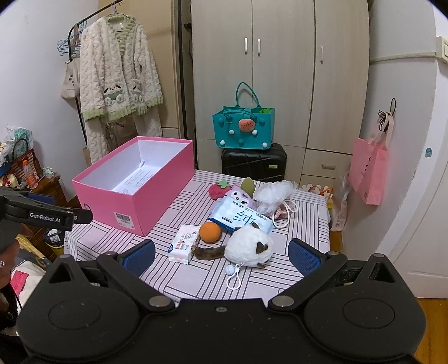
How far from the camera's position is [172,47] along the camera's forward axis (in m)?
1.088

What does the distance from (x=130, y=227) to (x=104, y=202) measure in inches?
3.08

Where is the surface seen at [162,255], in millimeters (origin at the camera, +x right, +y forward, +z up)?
(-112, 378, -116)

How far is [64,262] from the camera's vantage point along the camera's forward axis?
6.5 cm

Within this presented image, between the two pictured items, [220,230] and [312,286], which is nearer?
[312,286]

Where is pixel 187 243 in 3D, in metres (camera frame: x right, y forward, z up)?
(-0.060, 0.377, -0.090)

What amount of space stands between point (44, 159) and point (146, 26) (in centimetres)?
119.4

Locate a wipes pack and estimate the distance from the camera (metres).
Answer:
(240, 217), 0.422 metres

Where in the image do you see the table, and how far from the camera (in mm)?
(196, 277), 339 mm

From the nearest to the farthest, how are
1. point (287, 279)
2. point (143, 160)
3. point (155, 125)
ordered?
point (287, 279) → point (143, 160) → point (155, 125)

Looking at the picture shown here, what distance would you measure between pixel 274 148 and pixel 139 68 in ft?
3.137

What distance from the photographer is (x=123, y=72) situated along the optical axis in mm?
952

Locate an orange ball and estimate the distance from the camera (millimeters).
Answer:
[210, 232], 394 millimeters

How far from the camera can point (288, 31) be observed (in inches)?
32.64

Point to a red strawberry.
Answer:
(218, 189)

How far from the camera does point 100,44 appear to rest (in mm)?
739

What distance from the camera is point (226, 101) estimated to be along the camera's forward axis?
1.141m

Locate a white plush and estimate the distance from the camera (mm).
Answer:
[249,246], 320 mm

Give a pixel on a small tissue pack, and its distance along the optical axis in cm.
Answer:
(183, 243), 37.6 cm

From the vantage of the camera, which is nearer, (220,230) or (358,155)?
(220,230)

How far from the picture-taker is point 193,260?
37.2 cm

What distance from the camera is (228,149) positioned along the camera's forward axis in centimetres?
111.6

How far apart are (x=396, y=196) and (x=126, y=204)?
0.916 meters
